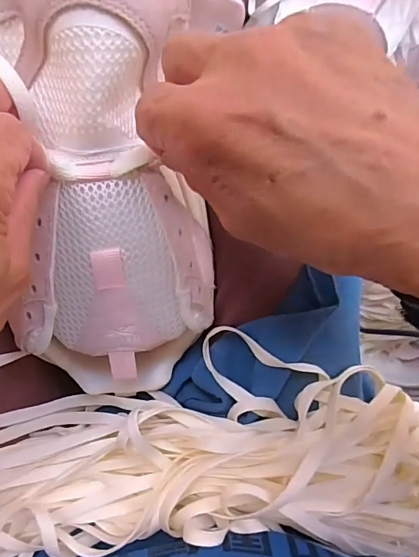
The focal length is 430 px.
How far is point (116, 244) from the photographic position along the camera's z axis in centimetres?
21.4

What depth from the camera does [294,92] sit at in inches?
5.50

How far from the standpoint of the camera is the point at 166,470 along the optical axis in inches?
9.65

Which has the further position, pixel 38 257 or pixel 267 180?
pixel 38 257

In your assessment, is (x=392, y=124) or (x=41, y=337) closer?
(x=392, y=124)

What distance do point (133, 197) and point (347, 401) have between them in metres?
0.192

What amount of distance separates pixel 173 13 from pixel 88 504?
0.261 meters

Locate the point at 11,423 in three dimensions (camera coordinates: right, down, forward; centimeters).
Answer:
(-12.8, 9.4, 25.2)

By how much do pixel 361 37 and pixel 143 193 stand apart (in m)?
0.103

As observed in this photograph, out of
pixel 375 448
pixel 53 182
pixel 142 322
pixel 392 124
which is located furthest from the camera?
pixel 375 448

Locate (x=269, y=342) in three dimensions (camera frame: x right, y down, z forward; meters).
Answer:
(0.035, 0.041, 0.269)

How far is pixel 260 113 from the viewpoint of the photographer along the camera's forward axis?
138mm

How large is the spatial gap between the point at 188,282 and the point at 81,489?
0.481 ft

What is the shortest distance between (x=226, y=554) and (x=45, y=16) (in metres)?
0.270

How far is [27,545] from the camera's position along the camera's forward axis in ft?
0.747

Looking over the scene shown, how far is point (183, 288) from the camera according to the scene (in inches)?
8.98

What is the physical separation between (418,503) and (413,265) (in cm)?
20.3

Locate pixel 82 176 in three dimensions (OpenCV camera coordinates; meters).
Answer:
(-0.061, -0.046, 0.204)

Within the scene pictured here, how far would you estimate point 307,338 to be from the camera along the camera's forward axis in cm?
27.2

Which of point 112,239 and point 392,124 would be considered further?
point 112,239

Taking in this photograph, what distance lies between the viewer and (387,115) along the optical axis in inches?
5.51

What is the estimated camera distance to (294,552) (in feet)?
0.782

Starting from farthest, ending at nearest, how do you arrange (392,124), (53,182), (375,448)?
(375,448)
(53,182)
(392,124)
